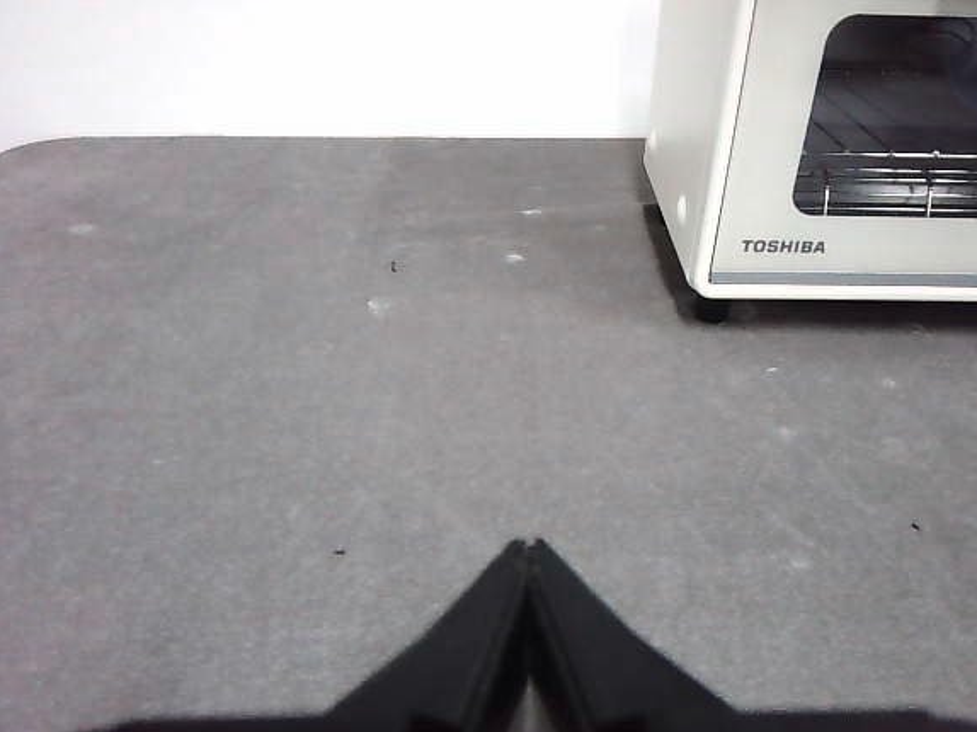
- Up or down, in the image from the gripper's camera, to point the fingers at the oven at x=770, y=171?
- Up
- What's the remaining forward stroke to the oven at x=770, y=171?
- 27.0 cm
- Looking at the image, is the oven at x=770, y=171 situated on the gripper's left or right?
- Right
